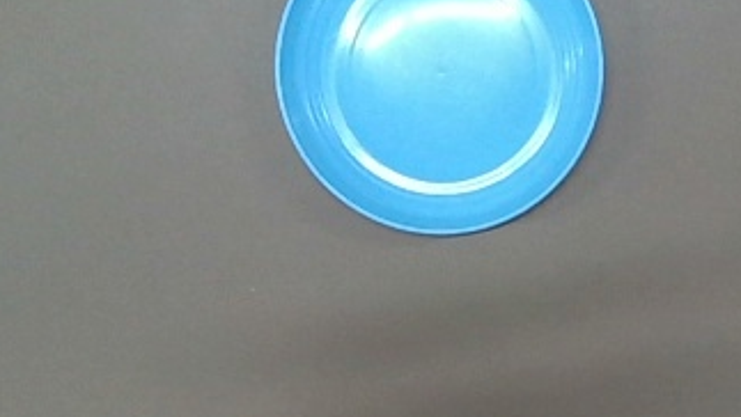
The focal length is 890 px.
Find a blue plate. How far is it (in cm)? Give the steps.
Pixel: (439, 65)
Endpoints: (278, 67), (602, 67)
Size in the image = 602 - 278 = 324 px
Physical size: about 19.7 cm
Distance = focal length * physical size / size in the image = 890 * 19.7 / 324 = 54.1 cm
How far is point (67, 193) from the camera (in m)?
0.568
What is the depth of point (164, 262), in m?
0.576
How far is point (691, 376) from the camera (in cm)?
59.2
